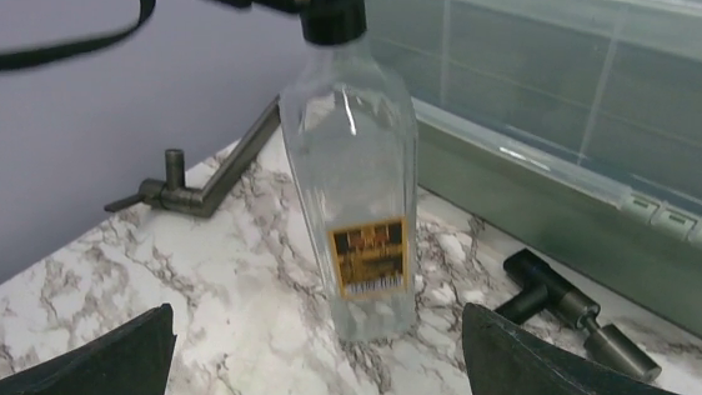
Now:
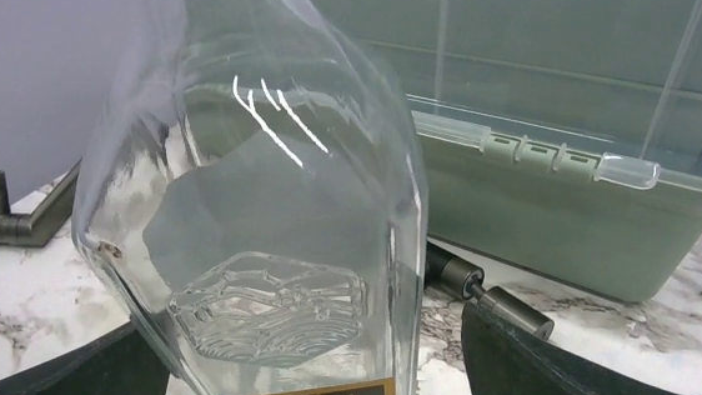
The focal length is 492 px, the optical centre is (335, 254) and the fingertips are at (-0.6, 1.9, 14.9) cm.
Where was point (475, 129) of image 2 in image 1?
[614, 186]
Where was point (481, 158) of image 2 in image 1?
[616, 211]
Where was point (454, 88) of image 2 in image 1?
[601, 143]
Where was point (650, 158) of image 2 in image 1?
out of view
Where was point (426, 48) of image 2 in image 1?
[582, 103]
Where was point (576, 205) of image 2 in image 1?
out of view
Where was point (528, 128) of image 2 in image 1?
[669, 194]
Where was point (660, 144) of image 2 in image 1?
out of view
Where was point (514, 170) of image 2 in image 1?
[647, 227]
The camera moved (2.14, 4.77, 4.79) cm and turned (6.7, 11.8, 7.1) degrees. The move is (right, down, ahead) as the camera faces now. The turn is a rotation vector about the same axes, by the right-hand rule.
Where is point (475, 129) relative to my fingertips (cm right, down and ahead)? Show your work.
Match in image 1: (614, 186)
Lens distortion: small
With the camera's turn undone = (614, 186) rotated by (-6.7, -11.8, -7.1) degrees = (484, 223)
Disparity in y = 223 - 129 = 94 px
Pixels from centre = 223 - 254 = -31 px
Depth = (focal length * move down - pixels from centre * move ahead) / disparity = (492 * 4.77 - (-31) * 4.79) / 94 = (2346.84 - (-148.49)) / 94 = 2495.33 / 94 = 26.5 cm
Right of the camera = (x - centre x) * depth / focal length = (475 - 335) * 26.5 / 492 = 7.5 cm
Down from the camera = (y - centre y) * depth / focal length = (129 - 254) * 26.5 / 492 = -6.7 cm
From the fingertips = (right, down, depth) - fingertips = (7.5, -6.7, 26.5) - (-0.6, 1.9, 14.9) = (8.1, -8.6, 11.6) cm
Would the fingertips close on that exact spot? no
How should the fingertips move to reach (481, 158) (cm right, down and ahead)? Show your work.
Match in image 1: (616, 211)
Lens distortion: small
With the camera's turn undone = (616, 211) rotated by (-6.7, -11.8, -7.1) degrees = (490, 245)
Disparity in y = 245 - 158 = 87 px
Pixels from centre = 245 - 254 = -9 px
Depth = (focal length * move down - pixels from centre * move ahead) / disparity = (492 * 4.77 - (-9) * 4.79) / 87 = (2346.84 - (-43.11)) / 87 = 2389.95 / 87 = 27.5 cm
Right of the camera = (x - centre x) * depth / focal length = (481 - 335) * 27.5 / 492 = 8.2 cm
Down from the camera = (y - centre y) * depth / focal length = (158 - 254) * 27.5 / 492 = -5.4 cm
From the fingertips = (right, down, depth) - fingertips = (8.2, -5.4, 27.5) - (-0.6, 1.9, 14.9) = (8.8, -7.3, 12.6) cm
Would the fingertips close on that exact spot? no
